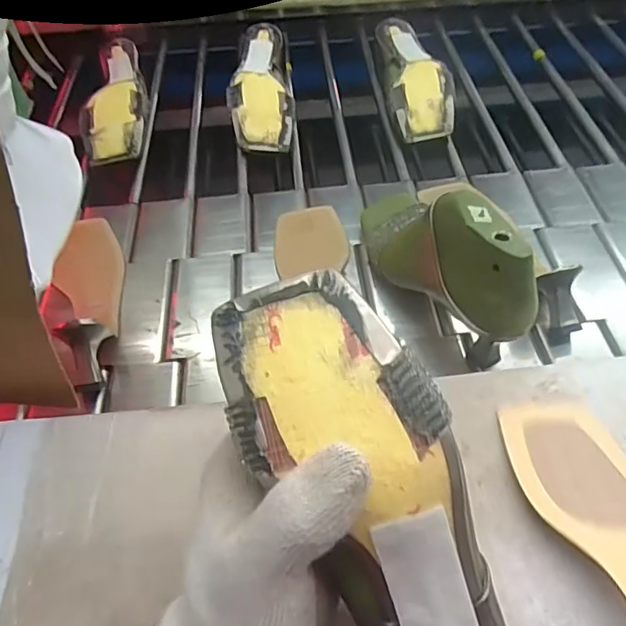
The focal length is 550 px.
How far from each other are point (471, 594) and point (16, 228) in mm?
293

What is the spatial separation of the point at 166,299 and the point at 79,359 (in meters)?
0.109

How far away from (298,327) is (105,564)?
0.214 metres

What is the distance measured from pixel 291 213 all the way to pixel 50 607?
0.406 meters

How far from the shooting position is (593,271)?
1.772 ft

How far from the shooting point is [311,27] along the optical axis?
0.929m

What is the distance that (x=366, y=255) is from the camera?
56.7cm

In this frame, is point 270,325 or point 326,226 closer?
point 270,325

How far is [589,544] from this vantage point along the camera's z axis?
1.009 feet

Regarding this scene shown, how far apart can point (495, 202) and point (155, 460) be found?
0.442 metres

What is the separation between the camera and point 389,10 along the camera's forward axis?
0.891m

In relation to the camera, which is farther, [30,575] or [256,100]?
[256,100]

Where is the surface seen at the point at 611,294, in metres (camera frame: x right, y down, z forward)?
(0.286, -0.018, 0.523)

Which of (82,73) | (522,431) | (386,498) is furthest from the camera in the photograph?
(82,73)

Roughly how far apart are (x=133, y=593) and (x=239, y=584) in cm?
16.1

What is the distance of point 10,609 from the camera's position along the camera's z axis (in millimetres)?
318

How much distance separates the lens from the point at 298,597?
0.207 m

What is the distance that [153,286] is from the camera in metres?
0.544

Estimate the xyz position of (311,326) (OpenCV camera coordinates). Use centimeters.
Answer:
(-0.1, 0.6, 23.3)

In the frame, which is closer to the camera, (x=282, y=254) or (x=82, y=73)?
(x=282, y=254)

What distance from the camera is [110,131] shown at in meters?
0.653

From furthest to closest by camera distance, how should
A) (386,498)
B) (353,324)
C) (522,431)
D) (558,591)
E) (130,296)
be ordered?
(130,296), (522,431), (558,591), (353,324), (386,498)

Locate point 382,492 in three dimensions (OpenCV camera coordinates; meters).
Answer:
(0.027, 0.069, 0.209)
